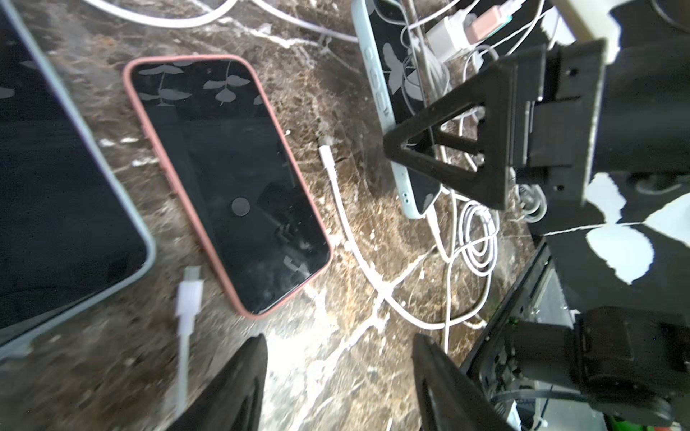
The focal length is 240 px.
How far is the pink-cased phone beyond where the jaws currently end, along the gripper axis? 76 mm ahead.
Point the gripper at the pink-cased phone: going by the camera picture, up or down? Move the hand up.
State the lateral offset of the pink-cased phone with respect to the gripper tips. I'd say 69 mm to the left.
